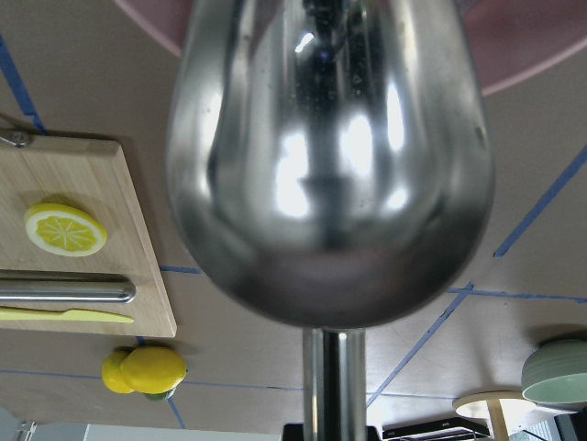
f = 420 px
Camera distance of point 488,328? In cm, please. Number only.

54.9

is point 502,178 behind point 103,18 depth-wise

yes

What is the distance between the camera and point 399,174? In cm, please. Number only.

10.6

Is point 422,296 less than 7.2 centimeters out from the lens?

no

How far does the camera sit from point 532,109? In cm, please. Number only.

27.6

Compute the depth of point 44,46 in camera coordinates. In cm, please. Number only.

25.0

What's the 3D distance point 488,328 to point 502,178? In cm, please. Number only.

29.5

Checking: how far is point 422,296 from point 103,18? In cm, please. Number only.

22.8

